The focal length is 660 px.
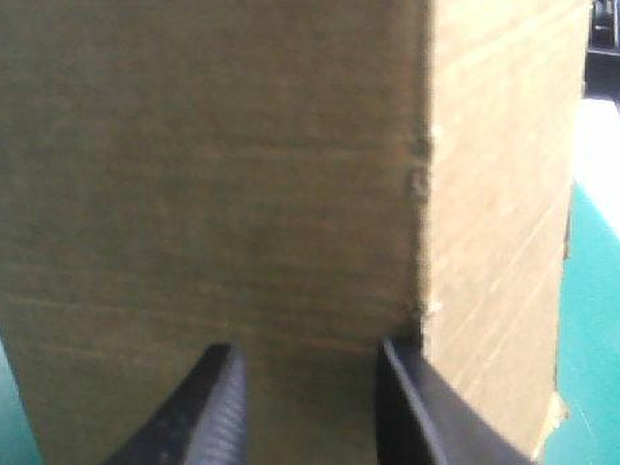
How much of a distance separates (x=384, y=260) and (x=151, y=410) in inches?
2.77

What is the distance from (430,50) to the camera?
9.6 cm

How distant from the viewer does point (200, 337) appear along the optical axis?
0.13 meters

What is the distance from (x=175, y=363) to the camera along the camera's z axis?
0.460 ft

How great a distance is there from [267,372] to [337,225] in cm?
3.7

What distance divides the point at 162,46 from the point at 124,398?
0.08 metres

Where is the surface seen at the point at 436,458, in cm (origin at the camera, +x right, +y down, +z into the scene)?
(1.5, 2.7, 8.0)

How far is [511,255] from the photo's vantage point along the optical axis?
0.16 meters

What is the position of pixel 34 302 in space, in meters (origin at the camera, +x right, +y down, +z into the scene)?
(-0.061, 0.016, 0.149)

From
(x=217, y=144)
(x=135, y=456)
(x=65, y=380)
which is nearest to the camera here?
(x=135, y=456)

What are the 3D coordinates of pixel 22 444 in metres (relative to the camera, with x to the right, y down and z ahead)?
(-0.150, 0.111, 0.354)

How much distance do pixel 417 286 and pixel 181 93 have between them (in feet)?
0.17

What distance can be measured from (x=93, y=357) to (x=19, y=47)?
0.07 metres

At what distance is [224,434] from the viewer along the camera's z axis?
0.313ft

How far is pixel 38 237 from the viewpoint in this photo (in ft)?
0.46

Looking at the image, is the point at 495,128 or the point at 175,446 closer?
the point at 175,446

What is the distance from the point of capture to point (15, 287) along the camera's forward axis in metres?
0.15

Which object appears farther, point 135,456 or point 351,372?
point 351,372

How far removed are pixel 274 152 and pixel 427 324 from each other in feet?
0.13

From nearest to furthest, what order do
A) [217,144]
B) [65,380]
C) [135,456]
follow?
[135,456] < [217,144] < [65,380]

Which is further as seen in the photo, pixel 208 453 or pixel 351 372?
pixel 351 372

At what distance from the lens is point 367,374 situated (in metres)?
0.12

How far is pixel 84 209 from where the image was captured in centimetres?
13.1
